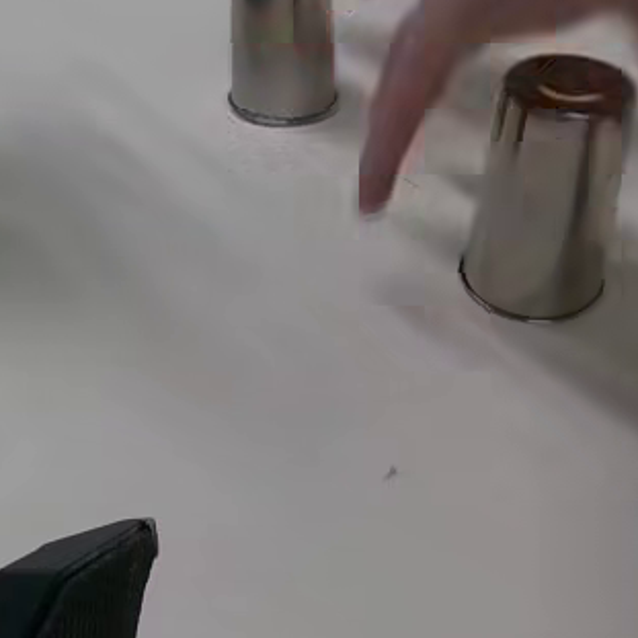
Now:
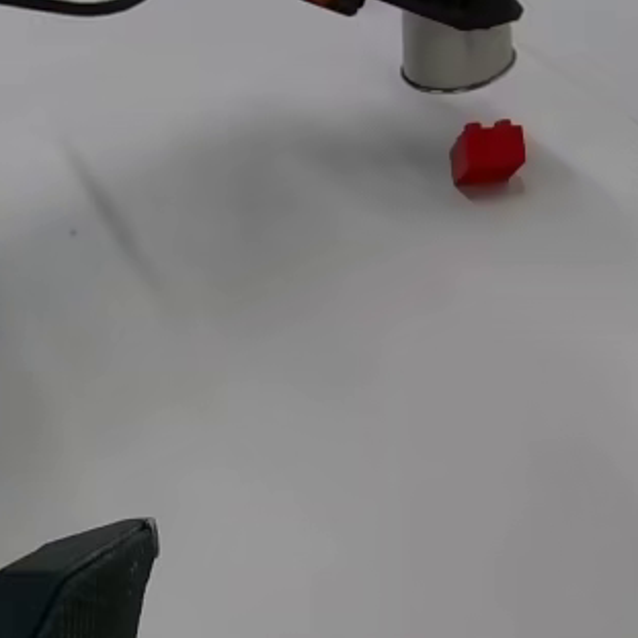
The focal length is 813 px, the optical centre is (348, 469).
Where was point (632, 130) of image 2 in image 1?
hidden
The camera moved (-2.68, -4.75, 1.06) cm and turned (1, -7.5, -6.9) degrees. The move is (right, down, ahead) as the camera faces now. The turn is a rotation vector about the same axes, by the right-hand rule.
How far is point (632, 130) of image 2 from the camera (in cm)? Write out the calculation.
Match in image 1: hidden, so can't triangulate
Depth ~ 45.2 cm
